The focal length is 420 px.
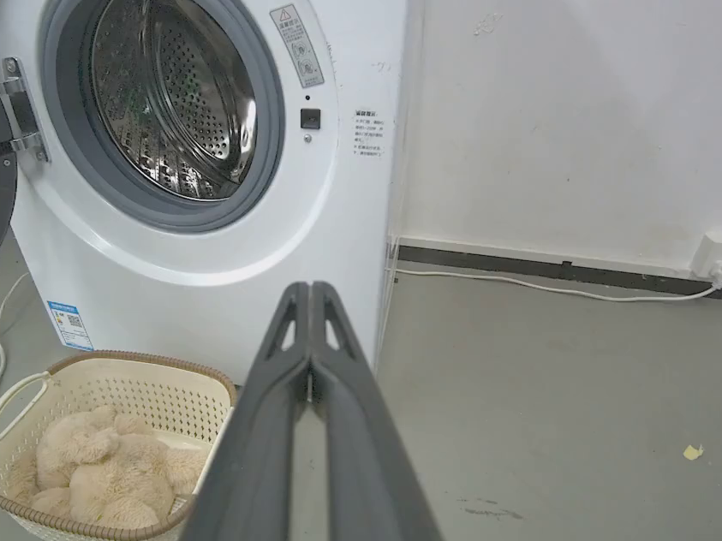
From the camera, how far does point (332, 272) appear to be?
544mm

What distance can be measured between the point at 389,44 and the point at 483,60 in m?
0.568

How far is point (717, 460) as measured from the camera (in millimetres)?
698

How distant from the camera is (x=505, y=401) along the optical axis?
0.777 m

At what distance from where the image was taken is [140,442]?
51.8cm

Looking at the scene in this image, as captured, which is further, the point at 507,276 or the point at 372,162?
the point at 507,276

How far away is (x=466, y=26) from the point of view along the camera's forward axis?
852mm

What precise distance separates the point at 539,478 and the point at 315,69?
0.639 m

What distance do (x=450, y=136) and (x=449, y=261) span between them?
1.041ft

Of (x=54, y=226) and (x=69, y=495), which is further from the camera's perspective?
(x=54, y=226)

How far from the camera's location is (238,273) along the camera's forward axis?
585 mm

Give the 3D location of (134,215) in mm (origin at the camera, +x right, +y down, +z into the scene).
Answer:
(-331, -82, 580)

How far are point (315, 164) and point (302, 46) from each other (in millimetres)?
124

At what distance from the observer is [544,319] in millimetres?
975

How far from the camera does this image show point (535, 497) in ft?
2.065

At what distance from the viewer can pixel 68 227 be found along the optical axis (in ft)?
1.931

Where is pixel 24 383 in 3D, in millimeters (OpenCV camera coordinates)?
(-454, 154, 508)

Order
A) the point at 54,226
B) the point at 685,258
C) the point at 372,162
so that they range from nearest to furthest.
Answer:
the point at 372,162 < the point at 54,226 < the point at 685,258

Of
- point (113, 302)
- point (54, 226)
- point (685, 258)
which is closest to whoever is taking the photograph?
point (54, 226)

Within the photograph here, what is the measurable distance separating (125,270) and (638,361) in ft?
3.116

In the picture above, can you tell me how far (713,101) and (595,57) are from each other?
0.235 metres

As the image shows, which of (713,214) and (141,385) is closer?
(141,385)

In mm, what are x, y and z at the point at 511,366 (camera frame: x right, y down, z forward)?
(283, 183, 849)
